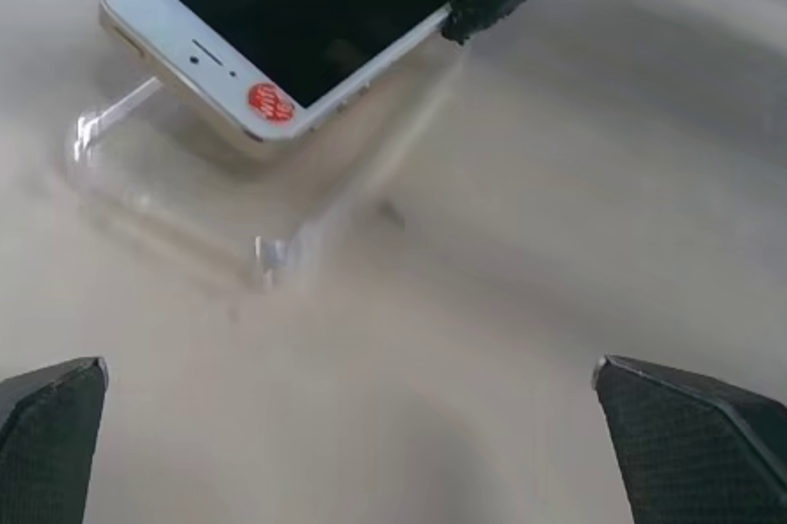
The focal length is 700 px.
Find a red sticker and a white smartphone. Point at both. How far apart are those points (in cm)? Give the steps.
Red sticker: pixel (265, 98), depth ≈ 15.8 cm
White smartphone: pixel (238, 6), depth ≈ 17.0 cm
Offset in the image plane ≈ 2.8 cm
Depth offset = 17.0 - 15.8 = 1.2 cm
Distance = √(offset in the image plane² + depth offset²) = √(2.8² + 1.2²) = 3.0 cm
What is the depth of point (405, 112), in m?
0.184
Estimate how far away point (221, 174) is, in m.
0.159
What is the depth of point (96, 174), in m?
0.151
